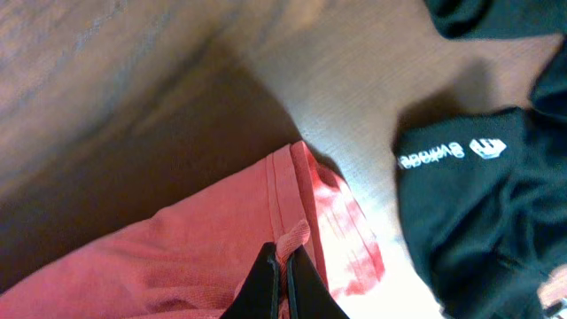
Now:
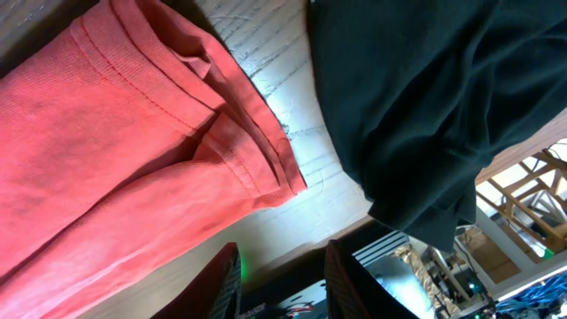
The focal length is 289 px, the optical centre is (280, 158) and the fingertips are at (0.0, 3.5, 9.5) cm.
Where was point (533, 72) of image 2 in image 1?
[562, 207]
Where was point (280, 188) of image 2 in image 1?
[370, 279]
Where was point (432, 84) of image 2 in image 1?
[481, 214]
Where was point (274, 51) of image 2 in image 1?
[375, 191]
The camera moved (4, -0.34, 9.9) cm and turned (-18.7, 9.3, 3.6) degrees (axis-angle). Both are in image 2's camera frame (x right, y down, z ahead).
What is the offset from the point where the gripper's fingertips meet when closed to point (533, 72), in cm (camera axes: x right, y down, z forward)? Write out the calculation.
In image 1: (562, 207)
Lens distortion: small
Without the rotation = (562, 207) rotated by (18.7, -9.3, -3.6) degrees = (483, 97)
Parallax in x = 483 - 533 = -50 px
Pixels from centre = 483 - 280 = 203 px
Depth = (focal length * move right - pixels from centre * move ahead) / parallax = (289 * 4 - 203 * 9.9) / (-50) = (1156 - 2009.7) / (-50) = -853.7 / (-50) = 17.1 cm
Right of the camera: about 15.2 cm
Down from the camera: about -5.1 cm
From the fingertips = (right, down, depth) - fingertips = (15.2, -5.1, 17.1) - (0.0, 3.5, 9.5) = (15.2, -8.6, 7.6) cm
Between the fingers? no
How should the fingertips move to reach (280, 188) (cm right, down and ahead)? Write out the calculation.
In image 1: (370, 279)
Lens distortion: small
Without the rotation = (370, 279) rotated by (18.7, -9.3, -3.6) degrees = (320, 172)
Parallax in x = 320 - 280 = 40 px
Pixels from centre = 320 - 280 = 40 px
Depth = (focal length * move right - pixels from centre * move ahead) / parallax = (289 * 4 - 40 * 9.9) / 40 = (1156 - 396) / 40 = 760 / 40 = 19.0 cm
Right of the camera = (x - centre x) * depth / focal length = (280 - 280) * 19.0 / 289 = 0.0 cm
Down from the camera = (y - centre y) * depth / focal length = (188 - 158) * 19.0 / 289 = 2.0 cm
From the fingertips = (right, down, depth) - fingertips = (0.0, 2.0, 19.0) - (0.0, 3.5, 9.5) = (0.0, -1.5, 9.5) cm
Between the fingers? no
